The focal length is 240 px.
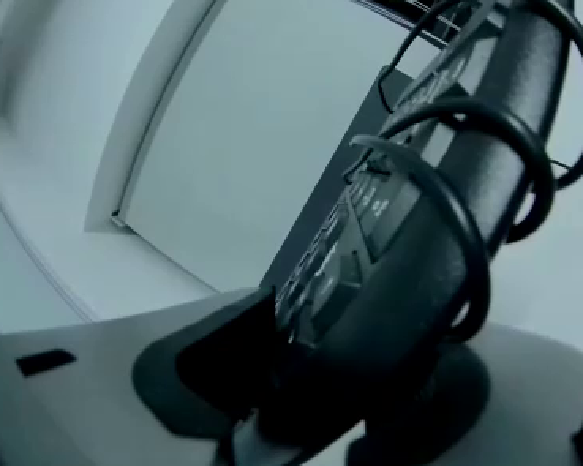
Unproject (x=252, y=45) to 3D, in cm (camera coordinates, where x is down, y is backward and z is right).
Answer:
(-68.2, -70.3, -16.2)

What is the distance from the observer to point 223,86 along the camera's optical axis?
0.77 meters

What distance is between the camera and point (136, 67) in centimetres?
64.6

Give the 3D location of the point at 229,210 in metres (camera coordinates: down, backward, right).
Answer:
(-0.080, -0.910, -0.237)

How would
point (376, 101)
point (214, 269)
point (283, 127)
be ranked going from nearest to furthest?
1. point (376, 101)
2. point (283, 127)
3. point (214, 269)

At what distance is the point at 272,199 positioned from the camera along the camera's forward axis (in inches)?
33.92

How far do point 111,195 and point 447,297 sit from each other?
1252 mm

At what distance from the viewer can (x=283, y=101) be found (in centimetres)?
74.8

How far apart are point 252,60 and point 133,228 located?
0.92 meters

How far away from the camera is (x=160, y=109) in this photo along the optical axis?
33.51 inches

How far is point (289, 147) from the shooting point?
793 mm

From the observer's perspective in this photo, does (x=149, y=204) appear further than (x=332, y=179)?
Yes

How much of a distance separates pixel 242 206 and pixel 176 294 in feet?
1.53

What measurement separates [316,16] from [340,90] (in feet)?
1.01

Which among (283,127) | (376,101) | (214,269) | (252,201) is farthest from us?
(214,269)

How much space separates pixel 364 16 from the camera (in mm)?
593

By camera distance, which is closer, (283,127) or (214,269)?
(283,127)

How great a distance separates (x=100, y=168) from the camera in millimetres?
807

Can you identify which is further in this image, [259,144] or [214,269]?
[214,269]

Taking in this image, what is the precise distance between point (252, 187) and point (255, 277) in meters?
0.36

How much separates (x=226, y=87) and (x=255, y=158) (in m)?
0.30

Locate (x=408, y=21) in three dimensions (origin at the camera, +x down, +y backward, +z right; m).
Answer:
(-0.729, -0.568, 0.413)

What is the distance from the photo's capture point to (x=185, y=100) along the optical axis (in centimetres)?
81.7
